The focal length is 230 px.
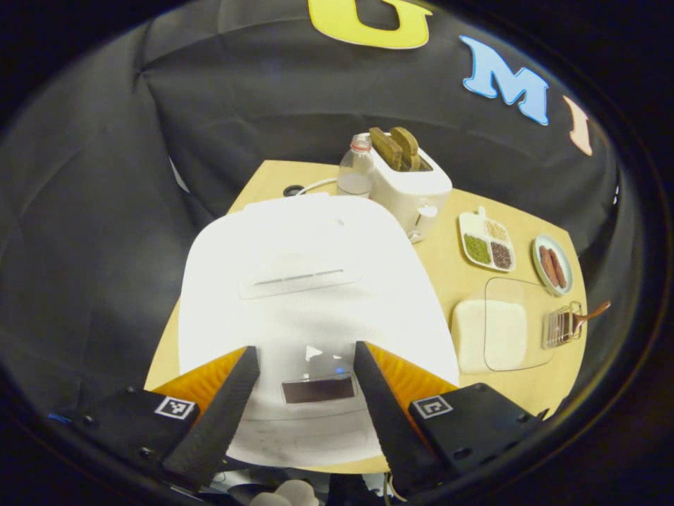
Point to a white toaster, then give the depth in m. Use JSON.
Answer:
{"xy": [410, 186], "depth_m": 0.344}

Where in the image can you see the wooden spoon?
(592, 313)

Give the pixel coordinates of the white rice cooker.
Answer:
[305, 281]

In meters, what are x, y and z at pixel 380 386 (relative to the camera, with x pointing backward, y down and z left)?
(-0.096, 0.078, -0.026)

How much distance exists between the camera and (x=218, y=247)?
0.205m

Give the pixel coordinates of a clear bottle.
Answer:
[355,172]

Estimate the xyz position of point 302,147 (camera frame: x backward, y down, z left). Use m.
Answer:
(-0.626, -0.377, 0.098)

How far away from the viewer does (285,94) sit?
1.518ft

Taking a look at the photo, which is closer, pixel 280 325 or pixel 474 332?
pixel 280 325

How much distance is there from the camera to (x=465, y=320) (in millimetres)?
347

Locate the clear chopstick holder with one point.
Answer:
(561,325)

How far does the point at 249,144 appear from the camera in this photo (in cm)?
60.6

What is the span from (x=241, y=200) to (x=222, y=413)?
22.90 inches

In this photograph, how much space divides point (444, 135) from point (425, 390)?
2.396ft

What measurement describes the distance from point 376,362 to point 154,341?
103.6cm

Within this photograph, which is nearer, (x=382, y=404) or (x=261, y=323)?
(x=382, y=404)

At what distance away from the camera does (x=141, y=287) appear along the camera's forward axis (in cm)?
58.9

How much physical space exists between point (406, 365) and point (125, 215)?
0.825 meters

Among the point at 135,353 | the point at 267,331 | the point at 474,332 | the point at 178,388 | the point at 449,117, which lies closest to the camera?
the point at 178,388

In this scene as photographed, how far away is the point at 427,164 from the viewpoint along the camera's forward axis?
1.281 ft

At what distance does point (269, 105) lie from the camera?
1.614 feet

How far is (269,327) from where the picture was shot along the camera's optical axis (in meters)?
0.164
